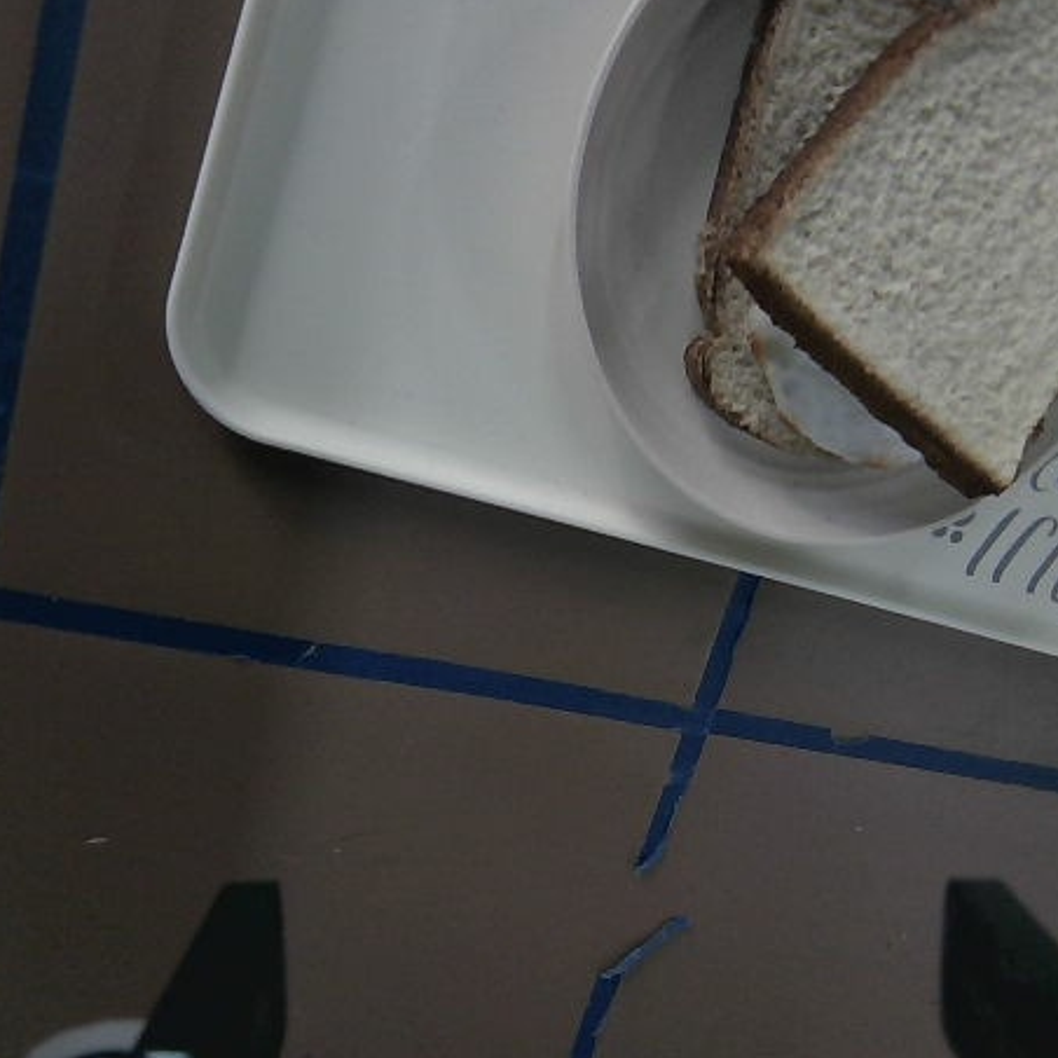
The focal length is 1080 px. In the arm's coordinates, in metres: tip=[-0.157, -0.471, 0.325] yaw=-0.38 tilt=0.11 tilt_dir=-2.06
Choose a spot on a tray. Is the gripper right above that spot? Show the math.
Tray: at (375, 305)
Spot straight below the gripper: (563, 560)
Gap right in the picture ≈ -0.054 m
Gap up in the picture ≈ 0.085 m
Picture right, in the arm's axes = (cos(yaw), sin(yaw)) = (cos(-0.38), sin(-0.38)) = (0.929, -0.371)
Picture up, in the arm's axes = (-sin(yaw), cos(yaw)) = (0.371, 0.929)
Move = gap right * picture right + gap up * picture up = -0.054 * (0.929, -0.371) + 0.085 * (0.371, 0.929) = (-0.019, 0.099) m
New position = tip + move = (-0.157, -0.471) + (-0.019, 0.099) = (-0.176, -0.372) m
Length of the move = sqrt((-0.019)^2 + 0.099^2) = 0.101 m
Lined up (within 0.02 m)? 0.101 >= 0.02, so no
